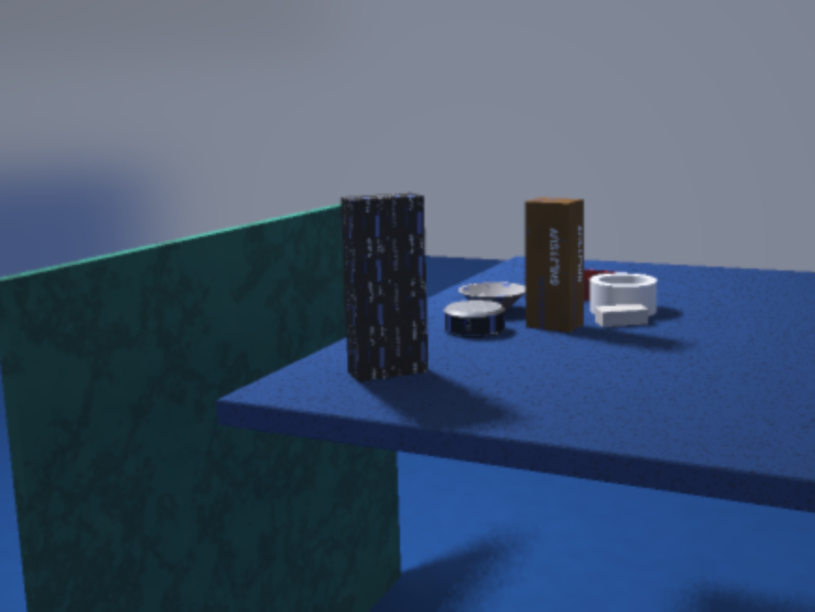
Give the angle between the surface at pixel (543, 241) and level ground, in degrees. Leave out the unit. 90
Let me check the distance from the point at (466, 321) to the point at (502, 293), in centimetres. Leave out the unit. 19.7
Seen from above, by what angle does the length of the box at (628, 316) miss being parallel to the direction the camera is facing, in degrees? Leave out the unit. 84
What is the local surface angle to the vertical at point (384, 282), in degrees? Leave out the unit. 0
